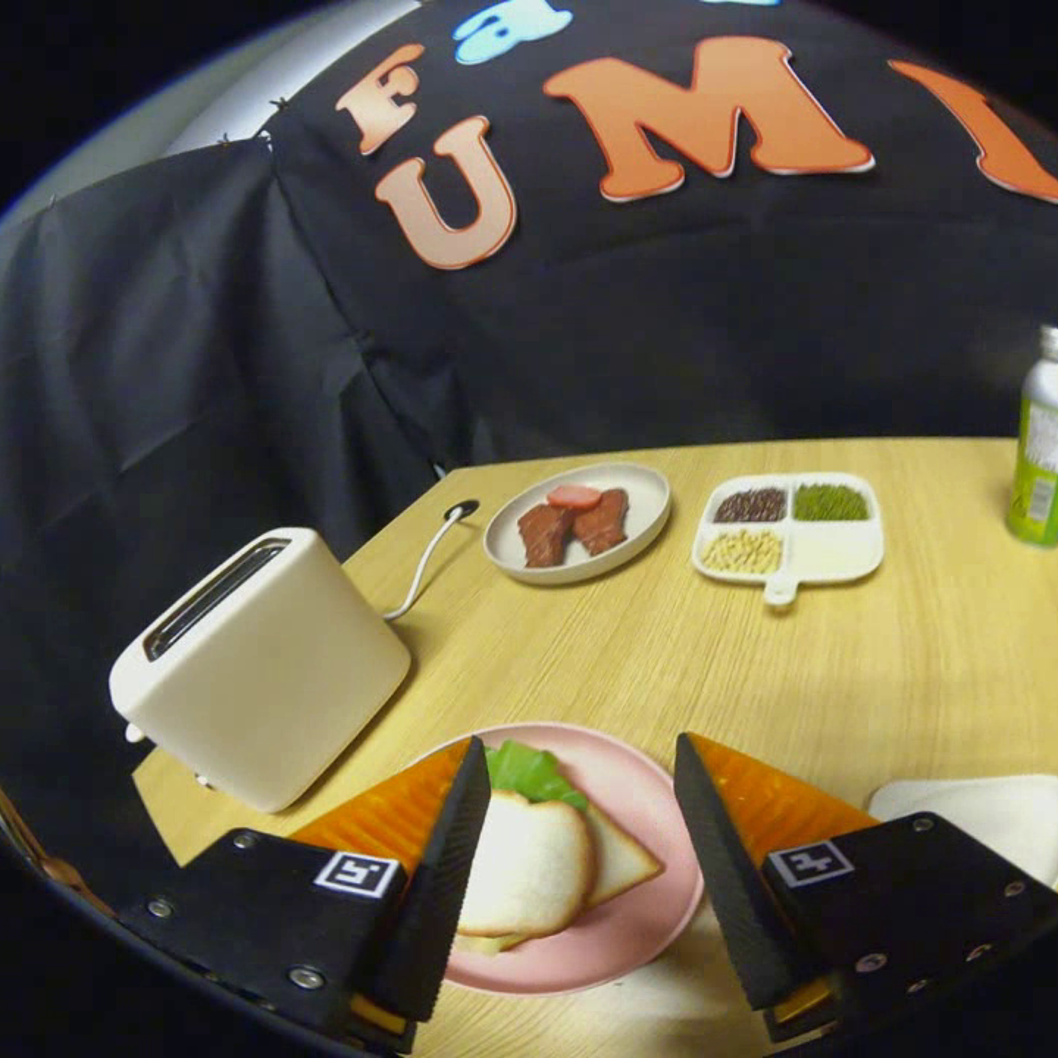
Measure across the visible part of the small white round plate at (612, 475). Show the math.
Physical size ≈ 20.4 cm
Opposite edges: (489, 557), (669, 491)
Size in pixels = √((669 - 489)² + (557 - 491)²) = 192 px
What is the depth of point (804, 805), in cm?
8.7
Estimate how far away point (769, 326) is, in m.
0.54
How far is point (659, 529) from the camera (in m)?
0.44
